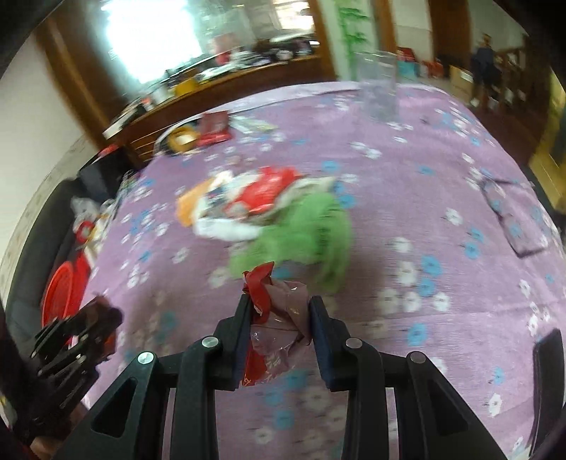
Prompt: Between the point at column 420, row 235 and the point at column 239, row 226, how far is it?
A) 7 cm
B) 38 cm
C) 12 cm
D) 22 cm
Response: D)

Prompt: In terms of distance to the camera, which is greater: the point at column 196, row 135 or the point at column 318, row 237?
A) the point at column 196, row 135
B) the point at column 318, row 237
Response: A)

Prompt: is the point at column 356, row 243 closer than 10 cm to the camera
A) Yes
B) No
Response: B)

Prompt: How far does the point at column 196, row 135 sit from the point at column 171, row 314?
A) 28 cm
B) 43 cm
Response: B)

